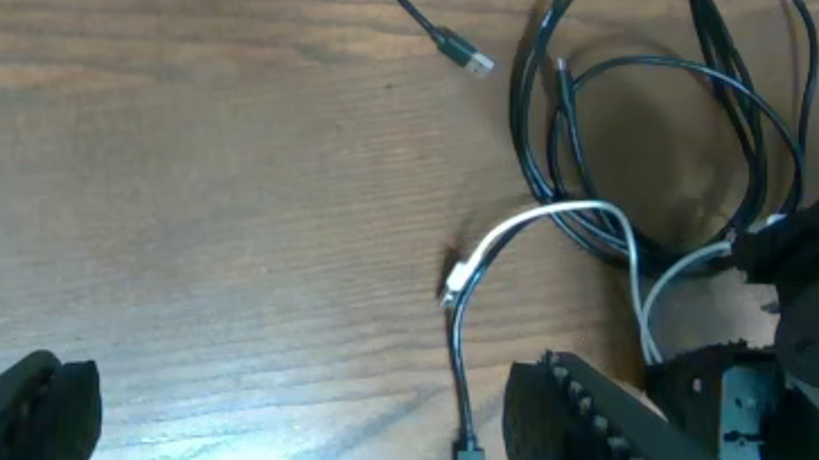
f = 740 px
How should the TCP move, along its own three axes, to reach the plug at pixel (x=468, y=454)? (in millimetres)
Move 83 millimetres to the right, 238 millimetres down and 193 millimetres forward.
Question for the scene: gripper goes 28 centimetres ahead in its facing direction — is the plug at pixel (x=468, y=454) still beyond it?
no
